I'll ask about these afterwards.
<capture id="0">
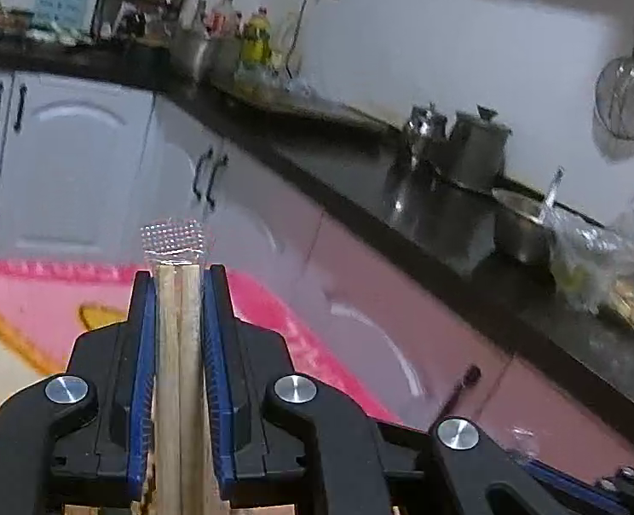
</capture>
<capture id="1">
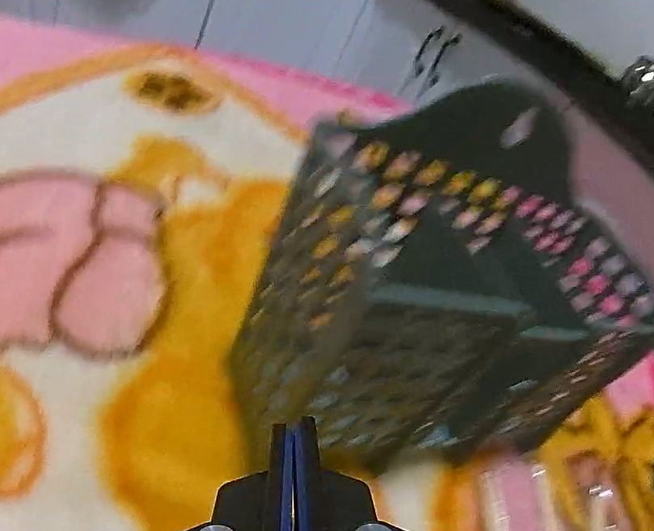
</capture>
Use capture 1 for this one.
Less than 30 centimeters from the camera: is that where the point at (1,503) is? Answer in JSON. {"value": true}
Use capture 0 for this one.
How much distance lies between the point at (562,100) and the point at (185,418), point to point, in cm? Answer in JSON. {"value_cm": 115.2}
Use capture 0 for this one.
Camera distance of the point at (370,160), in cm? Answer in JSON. {"value_cm": 105.8}
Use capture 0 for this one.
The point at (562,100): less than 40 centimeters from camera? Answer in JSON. {"value": false}
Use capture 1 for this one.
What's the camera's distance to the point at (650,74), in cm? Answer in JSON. {"value_cm": 87.7}
